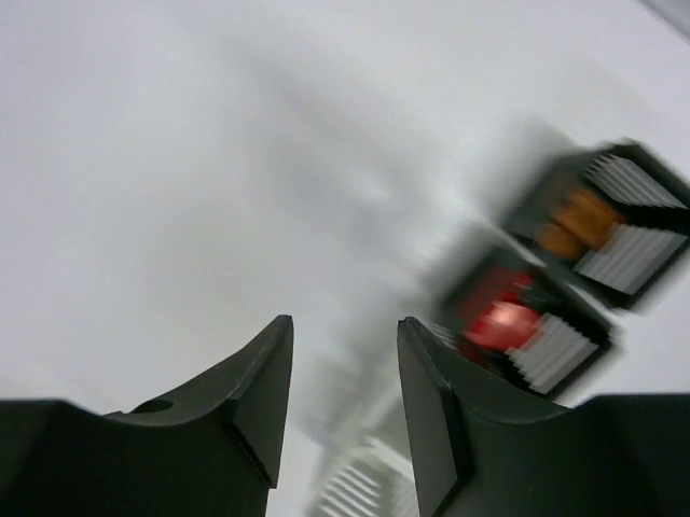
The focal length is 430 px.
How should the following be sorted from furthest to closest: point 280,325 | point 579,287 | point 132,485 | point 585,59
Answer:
point 585,59
point 579,287
point 280,325
point 132,485

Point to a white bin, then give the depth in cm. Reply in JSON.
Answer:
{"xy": [366, 474], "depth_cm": 39.9}

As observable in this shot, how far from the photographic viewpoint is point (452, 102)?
351 mm

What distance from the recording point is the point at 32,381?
44.4 centimetres

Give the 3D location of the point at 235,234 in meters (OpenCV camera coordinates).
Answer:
(-0.108, -0.027, 0.391)

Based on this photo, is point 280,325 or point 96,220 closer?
point 280,325

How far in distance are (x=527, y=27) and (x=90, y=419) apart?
15.57 inches

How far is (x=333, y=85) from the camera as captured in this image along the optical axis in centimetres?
36.0

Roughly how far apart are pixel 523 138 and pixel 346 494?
335mm

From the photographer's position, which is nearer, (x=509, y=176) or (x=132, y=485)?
(x=132, y=485)

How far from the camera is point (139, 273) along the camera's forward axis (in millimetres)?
409

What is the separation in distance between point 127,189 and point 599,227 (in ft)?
1.359

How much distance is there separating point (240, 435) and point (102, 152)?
405 millimetres

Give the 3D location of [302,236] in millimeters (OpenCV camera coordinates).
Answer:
(-45, -25, 384)

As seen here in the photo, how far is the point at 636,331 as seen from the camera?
0.363 m

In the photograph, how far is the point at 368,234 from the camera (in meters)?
0.376

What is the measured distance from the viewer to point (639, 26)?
0.326 metres

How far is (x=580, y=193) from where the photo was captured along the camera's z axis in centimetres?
32.8
